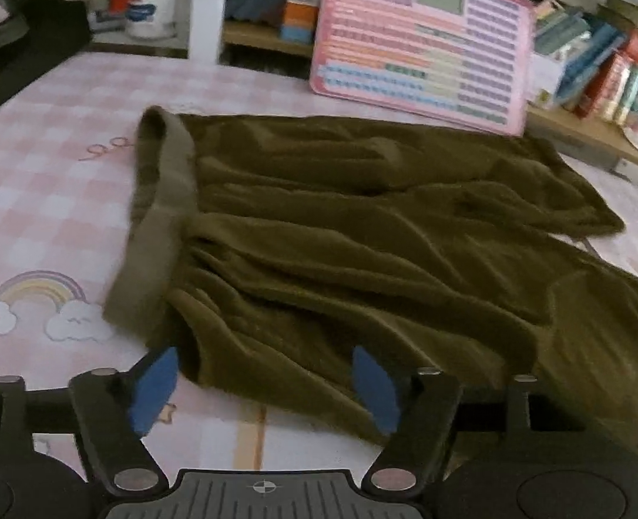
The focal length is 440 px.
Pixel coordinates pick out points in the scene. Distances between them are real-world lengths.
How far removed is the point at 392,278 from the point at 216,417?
130mm

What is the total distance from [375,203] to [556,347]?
0.174 m

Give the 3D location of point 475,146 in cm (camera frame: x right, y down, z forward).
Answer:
(19.0, -13.3, 49.1)

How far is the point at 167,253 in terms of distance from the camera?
0.243 m

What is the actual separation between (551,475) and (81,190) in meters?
0.341

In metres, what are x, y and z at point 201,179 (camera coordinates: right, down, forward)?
(-0.086, -0.059, 0.313)

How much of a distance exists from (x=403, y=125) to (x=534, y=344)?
1.003ft

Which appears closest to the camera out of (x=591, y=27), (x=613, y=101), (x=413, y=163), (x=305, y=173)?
(x=305, y=173)

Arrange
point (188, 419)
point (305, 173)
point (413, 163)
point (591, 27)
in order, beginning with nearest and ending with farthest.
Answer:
point (188, 419), point (305, 173), point (413, 163), point (591, 27)

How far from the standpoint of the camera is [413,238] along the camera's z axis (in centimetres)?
31.7

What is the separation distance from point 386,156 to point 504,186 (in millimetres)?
121

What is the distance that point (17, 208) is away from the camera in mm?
272

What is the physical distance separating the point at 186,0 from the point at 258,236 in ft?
1.521

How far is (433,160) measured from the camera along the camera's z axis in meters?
0.410

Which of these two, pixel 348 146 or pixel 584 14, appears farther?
pixel 584 14

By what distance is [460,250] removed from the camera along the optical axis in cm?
32.6

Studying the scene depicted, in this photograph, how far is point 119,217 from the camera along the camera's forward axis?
0.954ft

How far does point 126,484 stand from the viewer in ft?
0.184

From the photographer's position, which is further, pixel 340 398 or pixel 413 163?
pixel 413 163

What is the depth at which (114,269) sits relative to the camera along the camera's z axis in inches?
10.09

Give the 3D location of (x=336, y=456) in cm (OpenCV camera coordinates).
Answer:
(1.1, 9.9, 20.5)

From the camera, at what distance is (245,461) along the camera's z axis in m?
0.193
